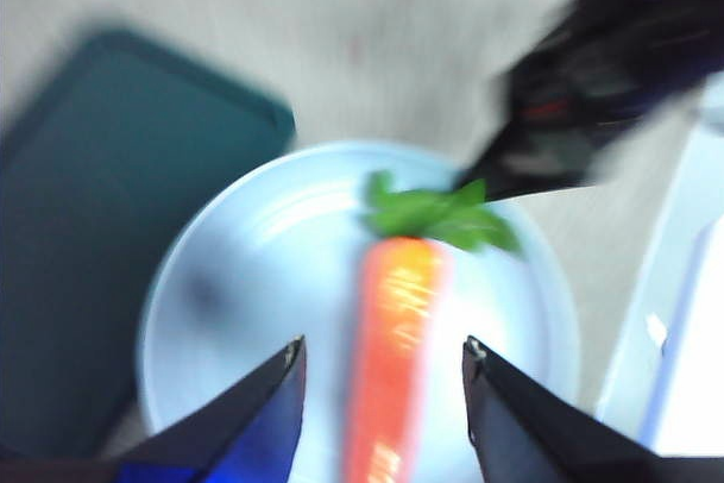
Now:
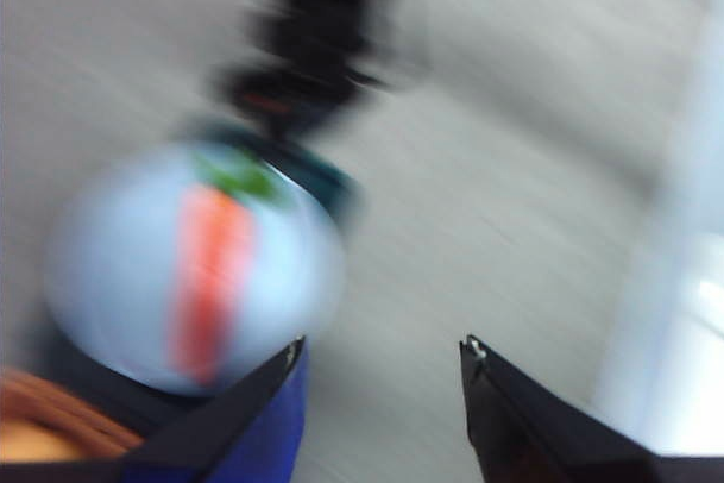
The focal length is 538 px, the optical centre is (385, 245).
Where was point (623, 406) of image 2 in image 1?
[615, 400]
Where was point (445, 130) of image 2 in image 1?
[400, 38]
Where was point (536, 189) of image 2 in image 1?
hidden
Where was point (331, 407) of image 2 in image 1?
hidden
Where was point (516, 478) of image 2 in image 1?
on the gripper
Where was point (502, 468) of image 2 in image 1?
on the gripper
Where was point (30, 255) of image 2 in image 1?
out of view
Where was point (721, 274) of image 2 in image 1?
out of view
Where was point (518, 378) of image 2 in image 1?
on the gripper
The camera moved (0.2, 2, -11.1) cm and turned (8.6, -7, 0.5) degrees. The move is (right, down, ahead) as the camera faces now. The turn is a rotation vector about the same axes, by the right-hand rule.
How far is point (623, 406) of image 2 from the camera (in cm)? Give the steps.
Match in image 1: (615, 400)
Lens distortion: small
Corrected for the turn = (615, 400) rotated by (-8.6, 7, -0.5) degrees = (716, 503)
Shift in y = 503 - 406 = 97 px
Pixels from centre = 503 - 245 = 258 px
Depth = (focal length * move down - pixels from centre * move ahead) / shift = (538 * 2 - 258 * (-11.1)) / 97 = (1076 - (-2863.8)) / 97 = 3939.8 / 97 = 40.6 cm
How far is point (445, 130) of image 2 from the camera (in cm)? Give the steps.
Match in image 1: (400, 38)
Lens distortion: small
Corrected for the turn = (400, 38) rotated by (-8.6, 7, -0.5) degrees = (463, 124)
Shift in x = 463 - 445 = 18 px
Pixels from centre = 463 - 385 = 78 px
Depth = (focal length * move right - pixels from centre * move ahead) / shift = (538 * 0.2 - 78 * (-11.1)) / 18 = (107.6 - (-865.8)) / 18 = 973.4 / 18 = 54.1 cm
